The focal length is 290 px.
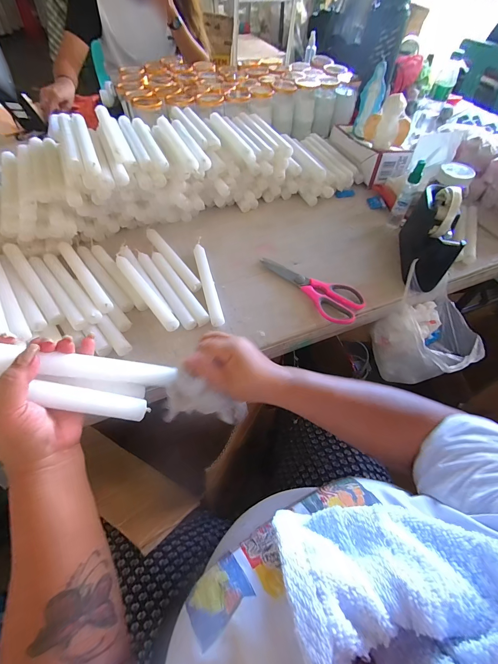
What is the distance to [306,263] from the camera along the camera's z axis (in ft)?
1.896

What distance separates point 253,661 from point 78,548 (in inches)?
6.94

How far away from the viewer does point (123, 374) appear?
1.023ft

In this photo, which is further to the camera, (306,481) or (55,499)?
(306,481)

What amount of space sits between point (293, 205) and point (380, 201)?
0.210m

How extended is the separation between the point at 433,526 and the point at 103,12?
5.810ft

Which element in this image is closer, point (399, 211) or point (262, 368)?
point (262, 368)

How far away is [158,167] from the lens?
19.64 inches

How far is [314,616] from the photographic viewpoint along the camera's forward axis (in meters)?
0.144

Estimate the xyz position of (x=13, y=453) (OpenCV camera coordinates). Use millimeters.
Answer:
(-195, 100, 243)

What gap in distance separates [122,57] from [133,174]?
3.895ft

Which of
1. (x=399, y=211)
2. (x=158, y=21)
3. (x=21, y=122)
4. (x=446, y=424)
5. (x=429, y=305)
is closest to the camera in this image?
(x=446, y=424)

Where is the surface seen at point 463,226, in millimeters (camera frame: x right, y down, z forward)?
(470, -232, 643)

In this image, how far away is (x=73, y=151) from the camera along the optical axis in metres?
0.468

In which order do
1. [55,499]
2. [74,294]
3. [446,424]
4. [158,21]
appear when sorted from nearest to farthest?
[55,499] → [446,424] → [74,294] → [158,21]

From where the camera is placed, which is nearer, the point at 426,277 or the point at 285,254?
the point at 426,277

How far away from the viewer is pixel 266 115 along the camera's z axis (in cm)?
79.1

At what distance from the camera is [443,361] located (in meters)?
0.520

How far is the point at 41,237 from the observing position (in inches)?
20.62

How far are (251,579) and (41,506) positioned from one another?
0.188 m

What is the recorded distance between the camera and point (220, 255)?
1.886ft

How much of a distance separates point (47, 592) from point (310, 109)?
1.092 meters

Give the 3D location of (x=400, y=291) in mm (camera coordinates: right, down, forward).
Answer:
(280, -74, 542)
